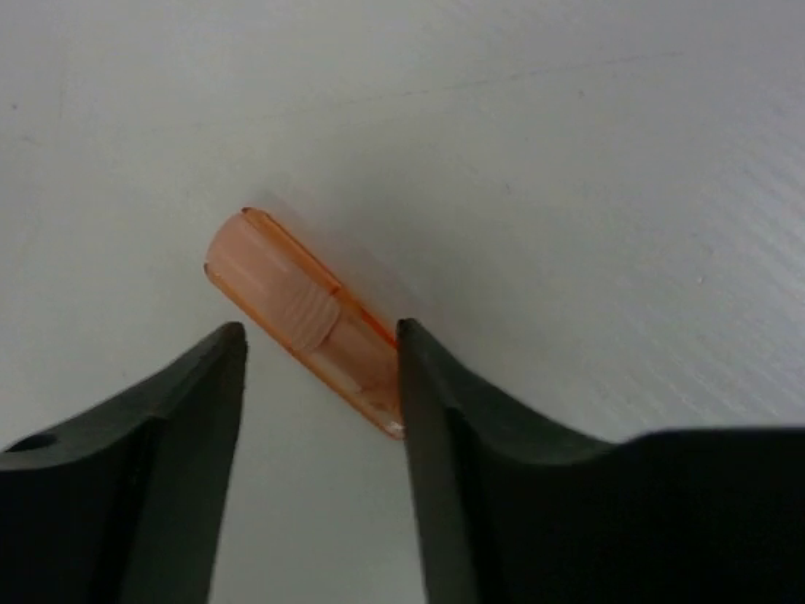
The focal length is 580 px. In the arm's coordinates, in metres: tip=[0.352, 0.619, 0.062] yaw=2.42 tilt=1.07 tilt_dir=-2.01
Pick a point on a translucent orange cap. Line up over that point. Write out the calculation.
Translucent orange cap: pixel (269, 275)
Where the gripper would land: (340, 332)
Gap right in the image ~ -0.022 m
Gap up in the image ~ 0.017 m
Image right, in the arm's axes = (cos(yaw), sin(yaw)) = (cos(2.42), sin(2.42)) = (-0.751, 0.661)
Image up, in the arm's axes = (-sin(yaw), cos(yaw)) = (-0.661, -0.751)
Move = gap right * image right + gap up * image up = -0.022 * (-0.751, 0.661) + 0.017 * (-0.661, -0.751) = (0.005, -0.027) m
Target = tip + move = (0.352, 0.619) + (0.005, -0.027) = (0.357, 0.592) m
Distance to move = sqrt(0.005**2 + (-0.027)**2) = 0.027 m
Lined up already (within 0.02 m)? 0.027 >= 0.02, so no
